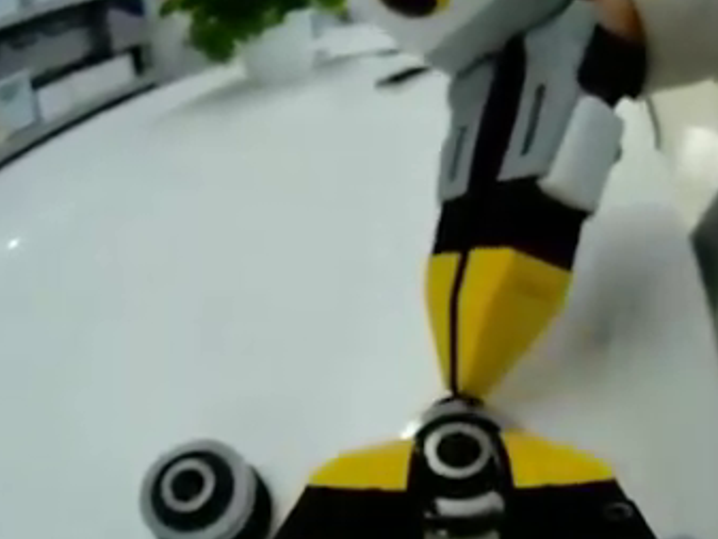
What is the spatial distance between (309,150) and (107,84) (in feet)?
7.902

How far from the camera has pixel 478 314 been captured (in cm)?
12.9

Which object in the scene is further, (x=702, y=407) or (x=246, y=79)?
(x=246, y=79)

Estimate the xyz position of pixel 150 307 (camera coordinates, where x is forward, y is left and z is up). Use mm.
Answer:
(248, 124, -24)

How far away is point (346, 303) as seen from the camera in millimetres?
222

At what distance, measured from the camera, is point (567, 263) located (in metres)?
0.124

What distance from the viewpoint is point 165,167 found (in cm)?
46.7

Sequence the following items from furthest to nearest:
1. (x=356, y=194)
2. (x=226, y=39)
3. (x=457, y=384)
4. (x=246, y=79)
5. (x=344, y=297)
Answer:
1. (x=246, y=79)
2. (x=226, y=39)
3. (x=356, y=194)
4. (x=344, y=297)
5. (x=457, y=384)

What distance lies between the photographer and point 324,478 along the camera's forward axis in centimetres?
9.4

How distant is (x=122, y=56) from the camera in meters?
2.208

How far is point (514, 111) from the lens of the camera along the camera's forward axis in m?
0.153

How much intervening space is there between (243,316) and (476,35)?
0.169m

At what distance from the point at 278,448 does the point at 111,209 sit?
13.26 inches

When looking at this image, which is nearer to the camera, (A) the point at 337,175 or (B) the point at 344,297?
(B) the point at 344,297

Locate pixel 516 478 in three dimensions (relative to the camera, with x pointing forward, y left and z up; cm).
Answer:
(8.5, -3.1, -4.5)

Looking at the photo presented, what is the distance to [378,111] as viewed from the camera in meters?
0.494

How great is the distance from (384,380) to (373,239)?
0.354 ft

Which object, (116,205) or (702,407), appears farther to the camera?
(116,205)

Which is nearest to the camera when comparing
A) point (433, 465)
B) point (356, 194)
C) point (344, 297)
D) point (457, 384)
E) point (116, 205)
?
point (433, 465)

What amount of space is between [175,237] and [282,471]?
21.9 cm

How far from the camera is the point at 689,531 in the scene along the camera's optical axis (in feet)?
0.307

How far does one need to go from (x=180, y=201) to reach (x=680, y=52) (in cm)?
37.5

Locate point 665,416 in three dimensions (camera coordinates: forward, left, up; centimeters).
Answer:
(13.0, -10.7, -5.6)
